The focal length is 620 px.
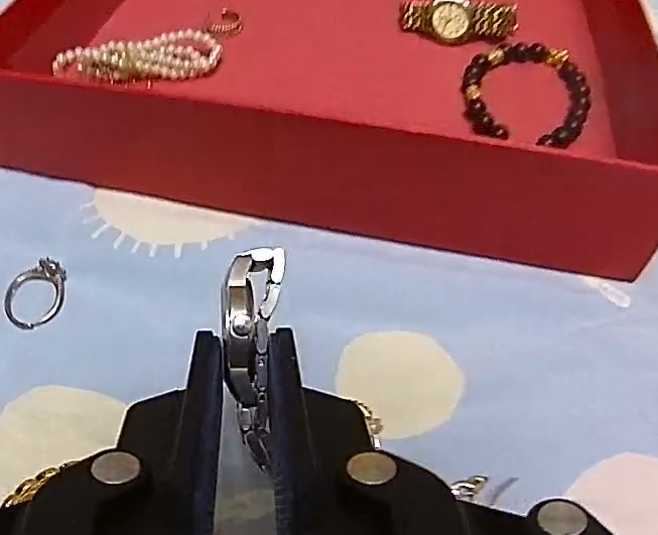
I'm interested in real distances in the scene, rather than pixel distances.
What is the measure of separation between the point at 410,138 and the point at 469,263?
52mm

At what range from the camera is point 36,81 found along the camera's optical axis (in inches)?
6.65

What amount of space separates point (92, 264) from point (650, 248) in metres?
0.175

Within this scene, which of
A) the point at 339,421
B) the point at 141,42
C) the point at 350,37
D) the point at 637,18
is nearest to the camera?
the point at 339,421

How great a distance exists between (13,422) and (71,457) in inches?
0.84

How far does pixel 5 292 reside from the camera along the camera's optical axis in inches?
7.18

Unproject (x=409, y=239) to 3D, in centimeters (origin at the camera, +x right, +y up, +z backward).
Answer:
(2.5, 0.8, -19.2)

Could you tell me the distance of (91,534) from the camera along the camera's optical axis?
66 mm

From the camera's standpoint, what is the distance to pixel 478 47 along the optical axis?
0.852 ft

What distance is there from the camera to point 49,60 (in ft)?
0.756

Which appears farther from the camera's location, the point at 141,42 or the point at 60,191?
the point at 141,42

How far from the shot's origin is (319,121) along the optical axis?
160 millimetres

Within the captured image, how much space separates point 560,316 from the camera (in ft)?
0.592

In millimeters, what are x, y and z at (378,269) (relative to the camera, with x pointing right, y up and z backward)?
(15, -1, -190)

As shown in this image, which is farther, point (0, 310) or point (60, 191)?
point (60, 191)

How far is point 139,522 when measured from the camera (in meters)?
0.074
